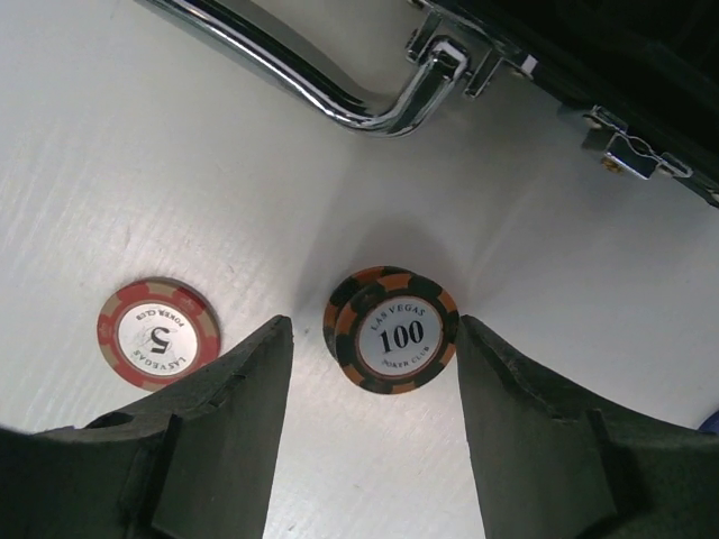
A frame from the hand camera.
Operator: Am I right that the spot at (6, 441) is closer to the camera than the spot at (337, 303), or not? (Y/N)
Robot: Y
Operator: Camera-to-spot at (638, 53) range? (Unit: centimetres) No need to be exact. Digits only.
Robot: 9
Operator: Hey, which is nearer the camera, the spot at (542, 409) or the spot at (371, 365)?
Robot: spot at (542, 409)
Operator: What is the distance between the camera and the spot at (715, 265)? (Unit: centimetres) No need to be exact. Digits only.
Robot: 15
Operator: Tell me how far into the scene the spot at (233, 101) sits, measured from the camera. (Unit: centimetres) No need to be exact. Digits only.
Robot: 14
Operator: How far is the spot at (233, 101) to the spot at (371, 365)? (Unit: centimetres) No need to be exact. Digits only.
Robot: 9
